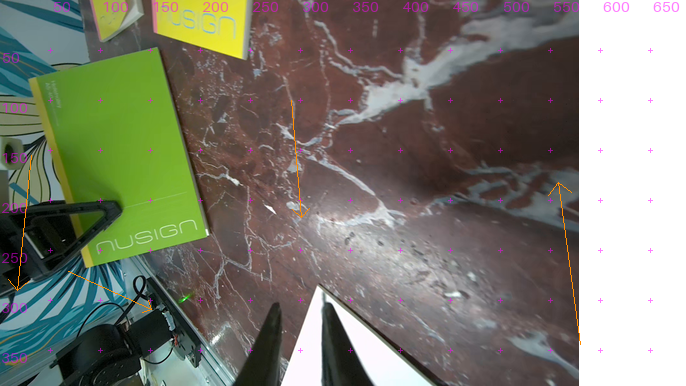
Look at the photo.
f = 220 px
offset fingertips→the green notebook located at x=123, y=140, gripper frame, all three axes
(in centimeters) Left: 20.8 centimetres / up: 2.4 centimetres / forward: 18.6 centimetres.
